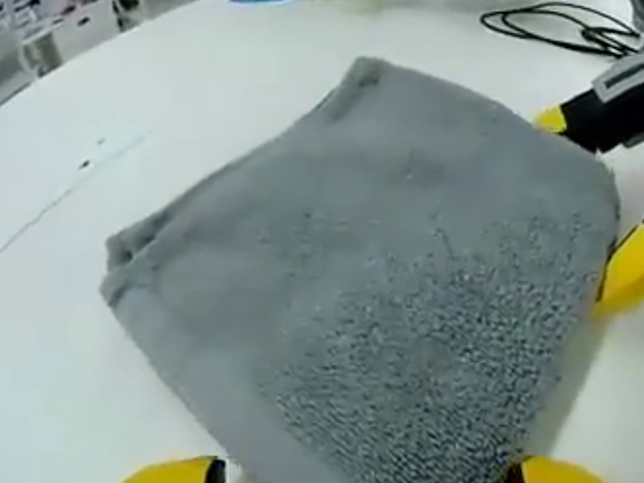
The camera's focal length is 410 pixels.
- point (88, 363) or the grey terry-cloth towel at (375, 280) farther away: point (88, 363)
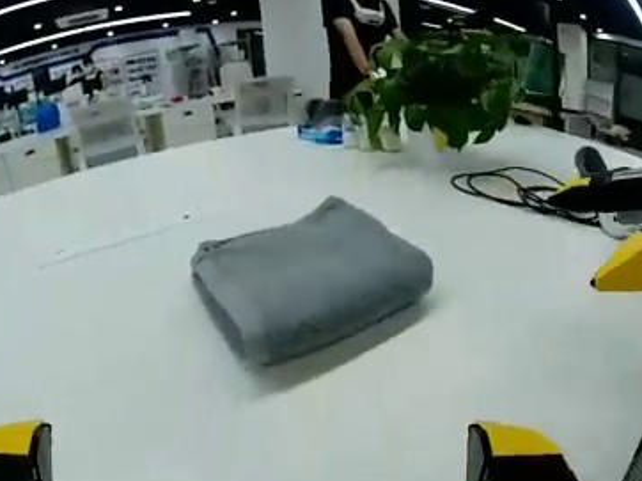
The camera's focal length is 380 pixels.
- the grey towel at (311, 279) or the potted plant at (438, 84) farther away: the potted plant
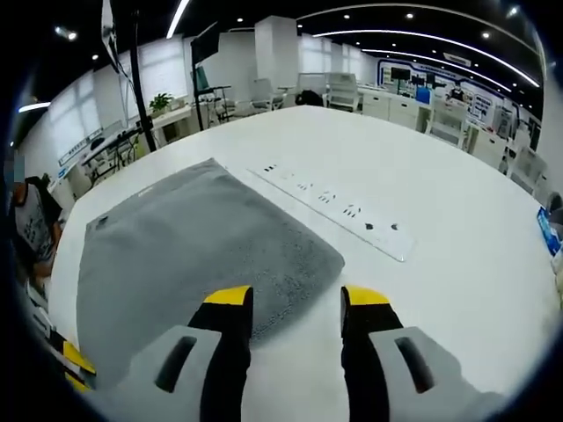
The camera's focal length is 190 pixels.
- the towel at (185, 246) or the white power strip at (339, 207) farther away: the white power strip
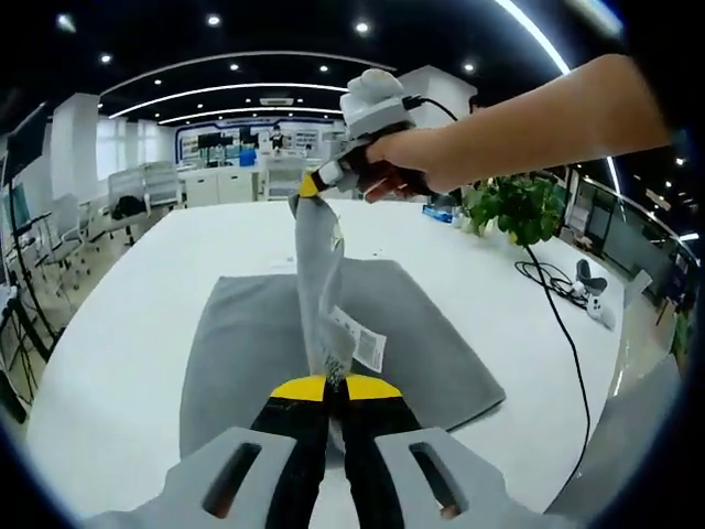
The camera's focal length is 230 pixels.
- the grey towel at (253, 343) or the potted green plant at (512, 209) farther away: the potted green plant
